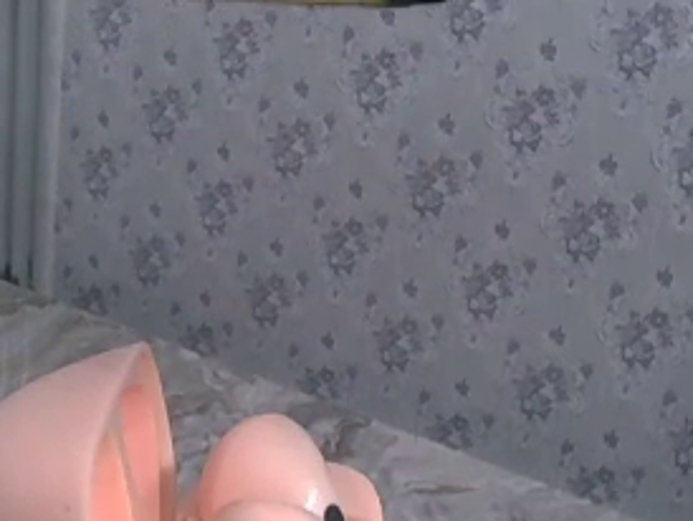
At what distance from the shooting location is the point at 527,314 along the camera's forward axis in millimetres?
740

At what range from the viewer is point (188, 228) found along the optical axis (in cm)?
83.5

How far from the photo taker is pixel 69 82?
841 mm

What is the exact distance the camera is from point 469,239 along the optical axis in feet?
2.43

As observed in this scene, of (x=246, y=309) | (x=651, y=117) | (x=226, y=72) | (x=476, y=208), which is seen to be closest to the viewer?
(x=651, y=117)

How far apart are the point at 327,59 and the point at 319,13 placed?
33mm

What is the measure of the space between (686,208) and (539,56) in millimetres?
140

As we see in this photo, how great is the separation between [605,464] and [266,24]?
415 mm

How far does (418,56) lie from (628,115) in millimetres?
150

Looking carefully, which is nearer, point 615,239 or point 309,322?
point 615,239

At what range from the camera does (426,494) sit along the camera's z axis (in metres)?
0.65

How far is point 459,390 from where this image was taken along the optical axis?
777 millimetres

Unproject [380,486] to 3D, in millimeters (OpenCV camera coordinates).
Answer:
(22, 150, 651)

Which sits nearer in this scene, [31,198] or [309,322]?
[309,322]

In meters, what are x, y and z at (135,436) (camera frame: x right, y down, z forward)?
(-0.020, 0.016, 0.090)

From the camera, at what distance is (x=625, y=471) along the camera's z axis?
2.431 ft

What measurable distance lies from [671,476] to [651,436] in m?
0.03

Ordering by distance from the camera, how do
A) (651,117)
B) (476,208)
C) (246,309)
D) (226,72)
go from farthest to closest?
(246,309) > (226,72) > (476,208) > (651,117)

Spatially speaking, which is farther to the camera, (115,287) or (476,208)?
(115,287)

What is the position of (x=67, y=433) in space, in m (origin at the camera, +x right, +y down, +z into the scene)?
(-0.021, 0.013, 0.074)

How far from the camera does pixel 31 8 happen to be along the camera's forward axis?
81.1cm

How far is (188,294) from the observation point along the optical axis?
0.85m

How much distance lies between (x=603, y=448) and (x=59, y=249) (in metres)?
0.50
